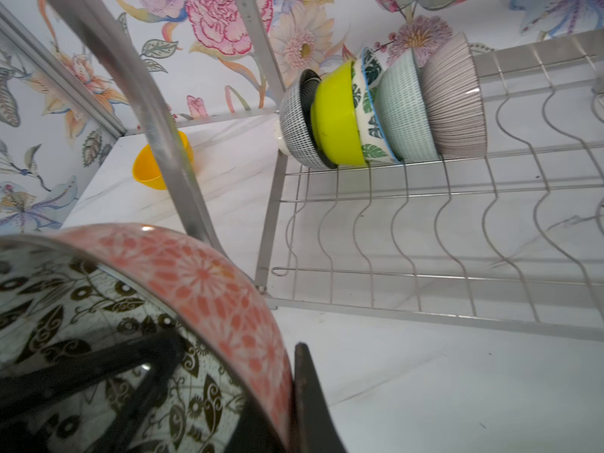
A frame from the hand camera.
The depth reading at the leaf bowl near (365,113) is 0.241 meters.
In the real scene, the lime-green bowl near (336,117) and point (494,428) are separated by 0.277 meters, point to point.
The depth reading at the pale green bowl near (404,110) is 0.238 meters.
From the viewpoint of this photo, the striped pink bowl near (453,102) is 0.228 meters away.
